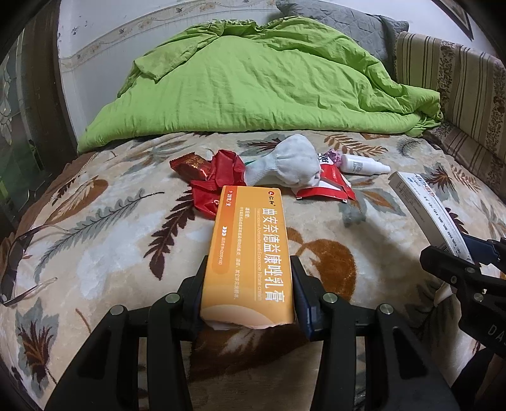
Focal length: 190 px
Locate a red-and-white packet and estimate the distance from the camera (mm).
[329, 187], 227 millimeters

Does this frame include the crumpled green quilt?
yes

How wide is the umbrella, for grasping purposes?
no umbrella visible

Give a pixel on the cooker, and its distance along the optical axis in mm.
no cooker in view

